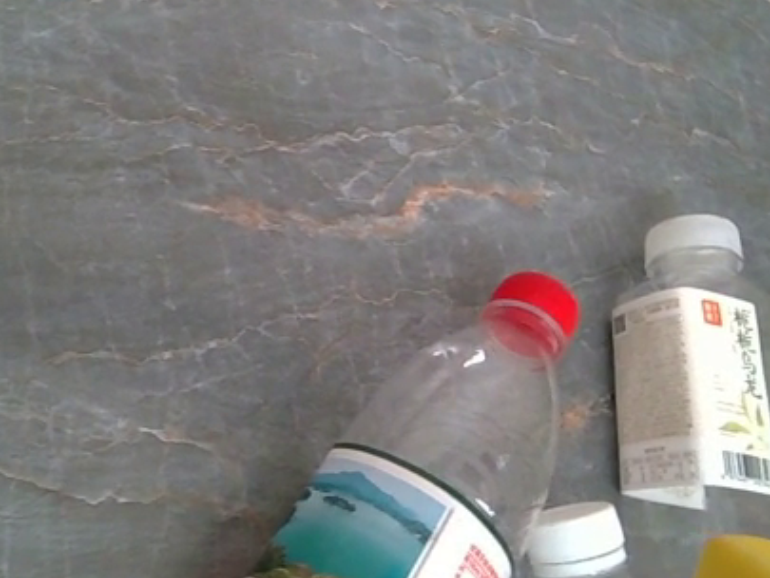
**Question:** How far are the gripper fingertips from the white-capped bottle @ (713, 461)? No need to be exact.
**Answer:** 24cm

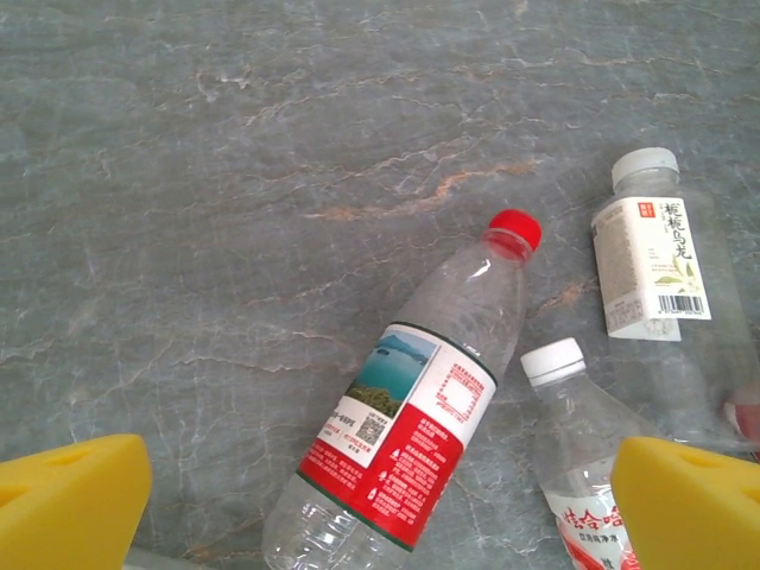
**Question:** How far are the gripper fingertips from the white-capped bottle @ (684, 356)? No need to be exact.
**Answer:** 30cm

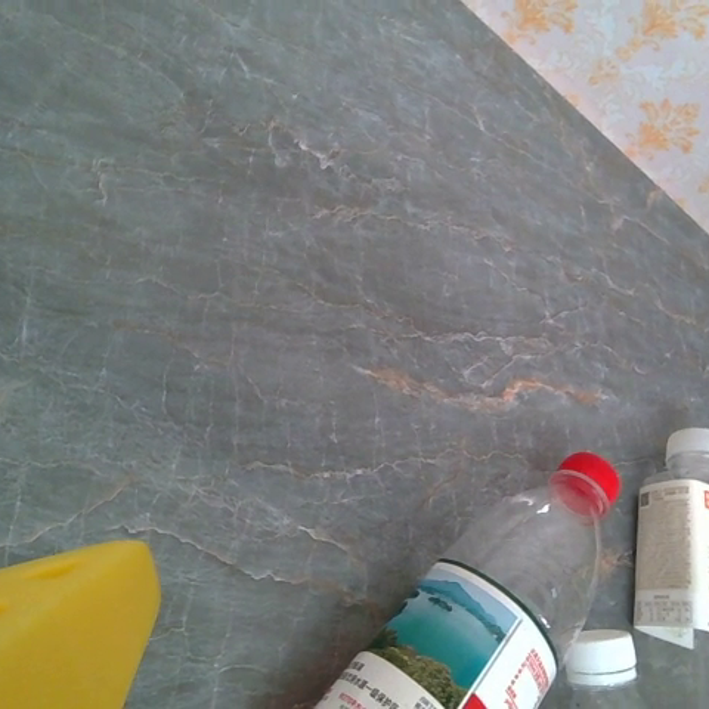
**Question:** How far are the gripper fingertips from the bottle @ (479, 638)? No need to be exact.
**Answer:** 13cm

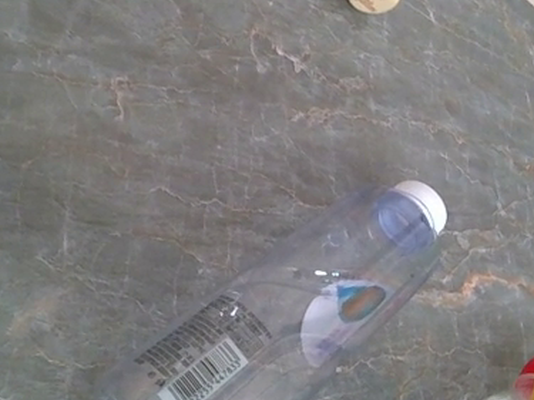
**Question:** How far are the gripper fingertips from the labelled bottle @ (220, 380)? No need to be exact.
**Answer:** 9cm

